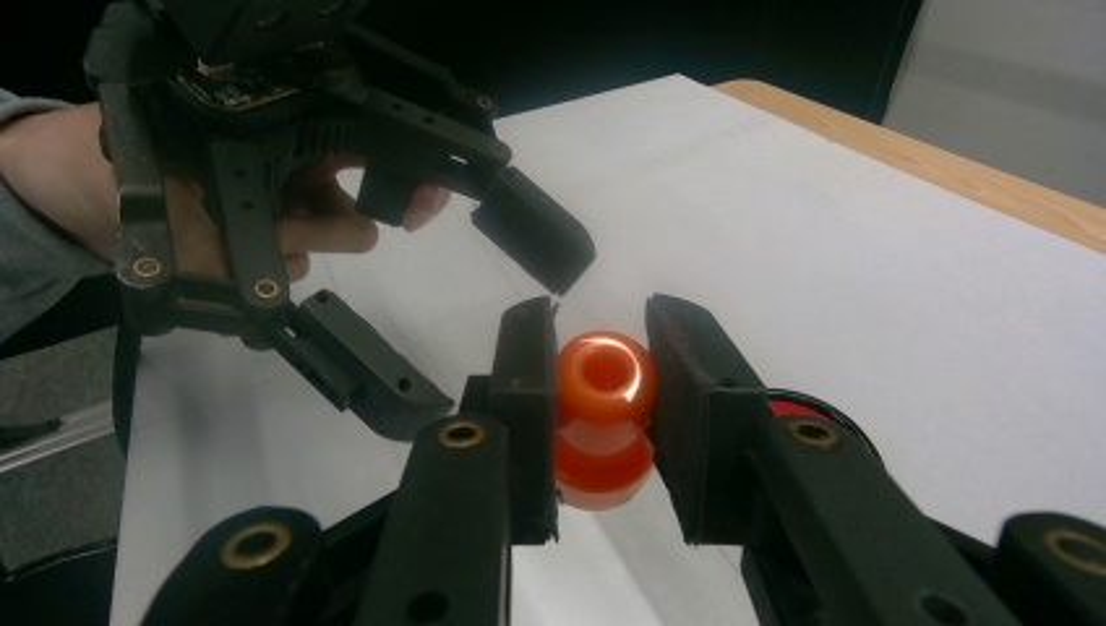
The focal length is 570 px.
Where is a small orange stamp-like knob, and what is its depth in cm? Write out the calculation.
Pixel: (603, 363)
Edge pixels: (603, 507), (609, 333)
Span in pixels = sqrt((609 - 603)^2 + (507 - 333)^2) = 174 px
Physical span: about 3.0 cm
Distance = focal length * physical span / span in pixels = 570 * 3.0 / 174 = 9.8 cm
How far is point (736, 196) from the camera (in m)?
0.391
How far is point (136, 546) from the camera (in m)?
0.217
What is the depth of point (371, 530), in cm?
6.7
